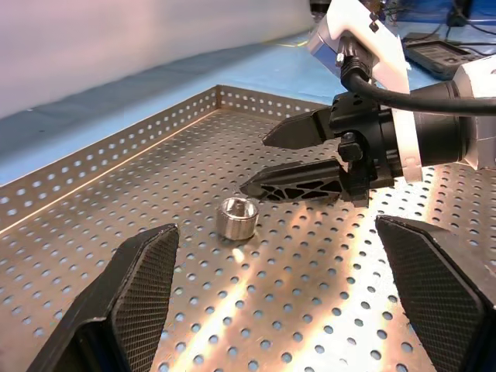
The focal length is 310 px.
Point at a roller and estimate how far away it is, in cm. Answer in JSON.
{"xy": [236, 216], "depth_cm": 25.7}
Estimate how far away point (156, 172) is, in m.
0.351
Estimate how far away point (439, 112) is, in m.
0.124
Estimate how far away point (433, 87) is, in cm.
17.7
